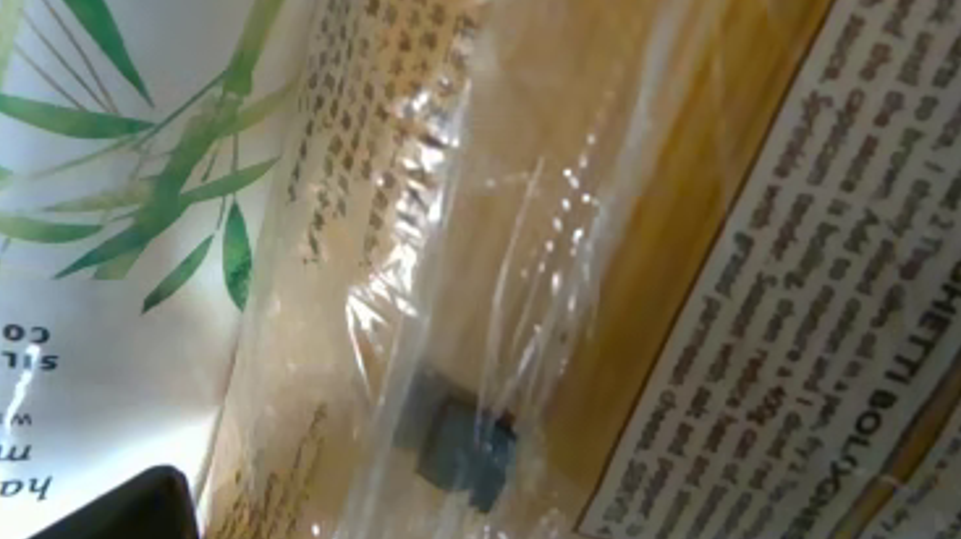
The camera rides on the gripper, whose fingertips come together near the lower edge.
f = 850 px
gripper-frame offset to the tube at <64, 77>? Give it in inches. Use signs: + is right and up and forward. [-1.8, 1.9, 0.1]
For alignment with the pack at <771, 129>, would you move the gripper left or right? right
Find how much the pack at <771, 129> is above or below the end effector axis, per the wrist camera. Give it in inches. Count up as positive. 2.1
